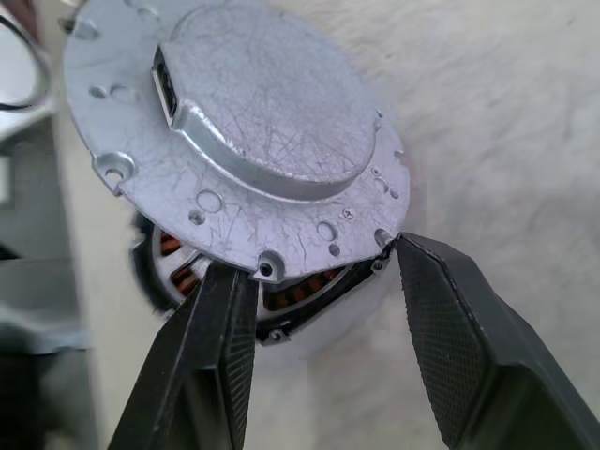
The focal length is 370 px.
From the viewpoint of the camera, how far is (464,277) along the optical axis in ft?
0.232

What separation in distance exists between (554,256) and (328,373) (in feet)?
0.285

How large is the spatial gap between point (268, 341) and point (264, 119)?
74 mm

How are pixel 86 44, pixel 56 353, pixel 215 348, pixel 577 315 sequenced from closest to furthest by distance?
pixel 215 348
pixel 86 44
pixel 577 315
pixel 56 353

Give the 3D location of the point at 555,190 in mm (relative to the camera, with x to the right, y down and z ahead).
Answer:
(95, -12, 135)

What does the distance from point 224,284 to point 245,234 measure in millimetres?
11

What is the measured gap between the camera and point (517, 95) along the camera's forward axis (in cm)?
16.2

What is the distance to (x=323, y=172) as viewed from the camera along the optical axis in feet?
0.291

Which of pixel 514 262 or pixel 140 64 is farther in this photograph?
pixel 514 262

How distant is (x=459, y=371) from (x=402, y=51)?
0.572ft

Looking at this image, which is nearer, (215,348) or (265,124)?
(215,348)

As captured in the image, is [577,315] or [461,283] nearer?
[461,283]

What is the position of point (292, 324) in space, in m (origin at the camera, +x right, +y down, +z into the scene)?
(-0.001, 0.034, 0.125)

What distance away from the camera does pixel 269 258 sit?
0.266ft

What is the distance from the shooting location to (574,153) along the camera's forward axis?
14.1 cm

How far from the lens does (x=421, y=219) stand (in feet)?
0.460

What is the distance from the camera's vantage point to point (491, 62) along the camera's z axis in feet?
0.573

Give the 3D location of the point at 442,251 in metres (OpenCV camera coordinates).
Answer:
(0.032, 0.006, 0.081)

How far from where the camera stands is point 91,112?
0.253 feet

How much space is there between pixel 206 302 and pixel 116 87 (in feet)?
0.171

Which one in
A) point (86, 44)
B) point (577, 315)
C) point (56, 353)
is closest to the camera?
point (86, 44)

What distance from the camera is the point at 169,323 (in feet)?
0.222
